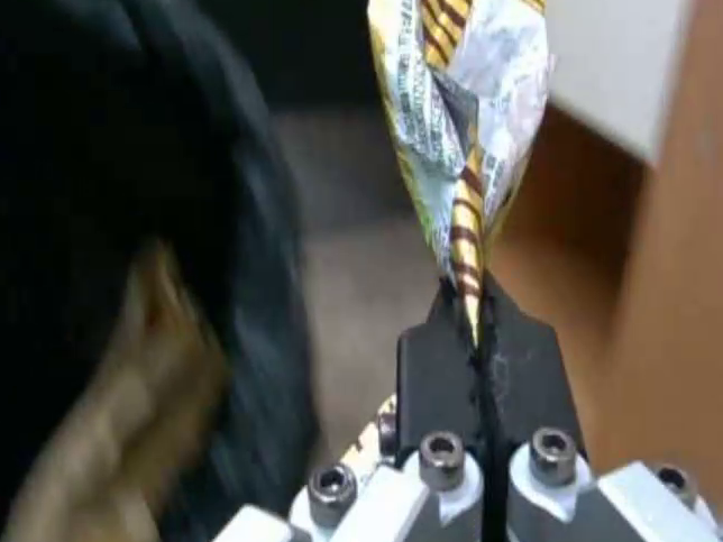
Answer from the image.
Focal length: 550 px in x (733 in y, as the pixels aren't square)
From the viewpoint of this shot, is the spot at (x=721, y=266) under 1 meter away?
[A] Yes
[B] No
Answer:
A
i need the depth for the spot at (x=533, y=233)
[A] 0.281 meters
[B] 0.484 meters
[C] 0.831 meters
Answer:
C
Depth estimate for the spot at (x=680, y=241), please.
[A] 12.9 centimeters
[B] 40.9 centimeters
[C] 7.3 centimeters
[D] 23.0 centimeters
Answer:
B
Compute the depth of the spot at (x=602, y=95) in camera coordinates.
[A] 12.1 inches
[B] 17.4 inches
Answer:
B
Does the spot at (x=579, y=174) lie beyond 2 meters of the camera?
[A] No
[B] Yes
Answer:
A
